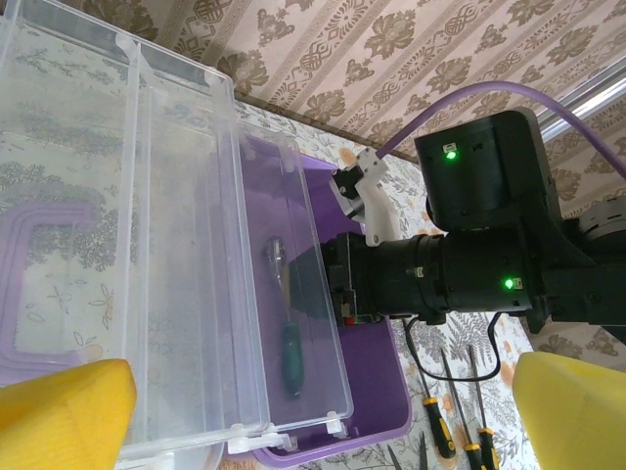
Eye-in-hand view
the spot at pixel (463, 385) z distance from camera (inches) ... 19.5
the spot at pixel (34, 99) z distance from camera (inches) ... 12.3
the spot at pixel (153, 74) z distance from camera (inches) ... 9.5
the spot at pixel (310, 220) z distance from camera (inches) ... 11.9
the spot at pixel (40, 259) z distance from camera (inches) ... 10.3
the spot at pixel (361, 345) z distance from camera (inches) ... 14.1
